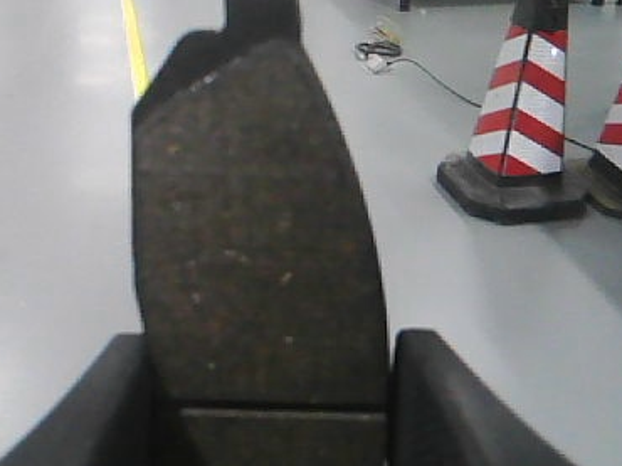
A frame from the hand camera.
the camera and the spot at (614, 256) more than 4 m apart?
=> no
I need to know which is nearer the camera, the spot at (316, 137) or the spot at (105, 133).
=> Should be the spot at (316, 137).
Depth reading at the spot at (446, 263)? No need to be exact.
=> 2.1 m.
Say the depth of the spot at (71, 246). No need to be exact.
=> The spot at (71, 246) sits about 2.0 m away.
